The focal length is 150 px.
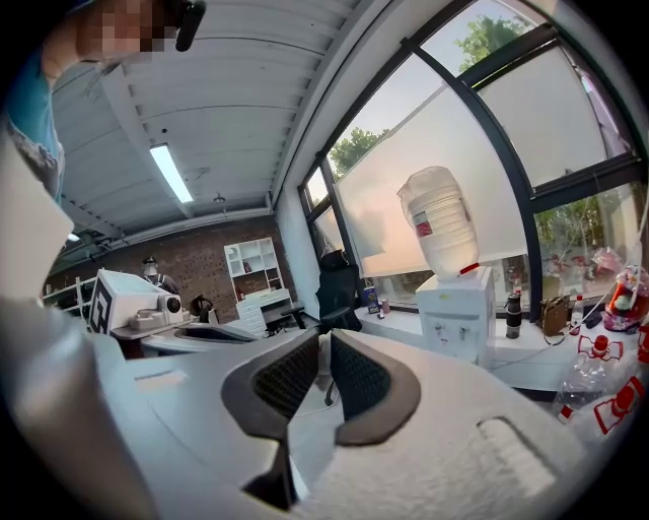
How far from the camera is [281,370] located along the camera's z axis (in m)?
0.06

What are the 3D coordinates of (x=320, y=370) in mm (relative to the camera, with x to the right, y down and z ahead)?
(-3, 84, 97)

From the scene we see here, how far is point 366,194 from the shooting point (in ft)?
4.96

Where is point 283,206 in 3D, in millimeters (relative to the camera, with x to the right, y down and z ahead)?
(-818, -955, 2864)

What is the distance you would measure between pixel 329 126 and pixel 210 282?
10.739ft

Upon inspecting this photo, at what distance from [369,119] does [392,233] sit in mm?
1157

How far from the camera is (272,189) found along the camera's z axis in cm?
289.5

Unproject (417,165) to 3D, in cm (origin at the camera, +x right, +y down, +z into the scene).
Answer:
(71.0, -69.9, 98.0)

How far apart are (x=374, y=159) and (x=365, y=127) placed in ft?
1.26

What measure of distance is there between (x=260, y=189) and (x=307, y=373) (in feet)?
10.92

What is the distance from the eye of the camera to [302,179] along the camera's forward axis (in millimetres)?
2515

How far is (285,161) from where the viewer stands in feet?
6.72

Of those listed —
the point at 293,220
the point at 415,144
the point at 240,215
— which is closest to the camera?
the point at 415,144

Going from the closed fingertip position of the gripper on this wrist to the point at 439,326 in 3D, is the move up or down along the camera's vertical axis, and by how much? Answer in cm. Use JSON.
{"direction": "down", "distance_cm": 24.9}

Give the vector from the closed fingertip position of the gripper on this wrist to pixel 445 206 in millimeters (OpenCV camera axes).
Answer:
(460, -237, 370)

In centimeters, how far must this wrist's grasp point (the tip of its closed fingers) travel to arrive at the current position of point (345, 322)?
99.5

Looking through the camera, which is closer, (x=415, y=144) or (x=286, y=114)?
(x=415, y=144)

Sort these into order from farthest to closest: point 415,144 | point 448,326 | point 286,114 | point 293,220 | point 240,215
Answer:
point 240,215
point 293,220
point 286,114
point 415,144
point 448,326

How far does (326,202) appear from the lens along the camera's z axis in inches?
83.15

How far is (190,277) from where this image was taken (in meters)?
2.43

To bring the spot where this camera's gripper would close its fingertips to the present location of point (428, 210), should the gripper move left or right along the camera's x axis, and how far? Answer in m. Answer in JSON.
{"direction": "right", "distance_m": 0.411}

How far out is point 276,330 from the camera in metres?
2.52

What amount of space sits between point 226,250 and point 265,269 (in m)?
0.86

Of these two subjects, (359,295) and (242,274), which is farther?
(242,274)

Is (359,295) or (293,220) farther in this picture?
(293,220)

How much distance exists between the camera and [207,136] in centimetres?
124.6

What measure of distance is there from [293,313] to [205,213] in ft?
10.12
